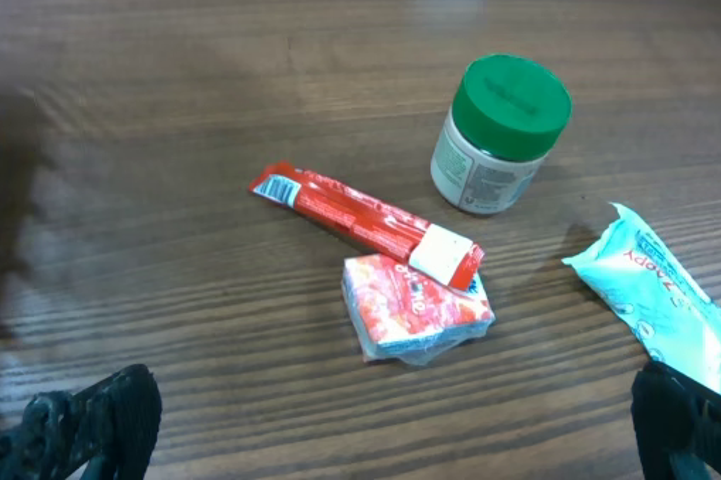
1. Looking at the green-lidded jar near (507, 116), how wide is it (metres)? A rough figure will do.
0.06 m
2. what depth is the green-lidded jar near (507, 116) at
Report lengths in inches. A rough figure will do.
10 in
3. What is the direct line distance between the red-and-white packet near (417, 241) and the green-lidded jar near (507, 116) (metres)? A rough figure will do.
0.08 m
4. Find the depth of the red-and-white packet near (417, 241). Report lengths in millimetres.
252 mm
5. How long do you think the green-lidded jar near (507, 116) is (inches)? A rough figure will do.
4 in
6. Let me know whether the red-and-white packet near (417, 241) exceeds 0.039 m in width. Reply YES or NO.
NO
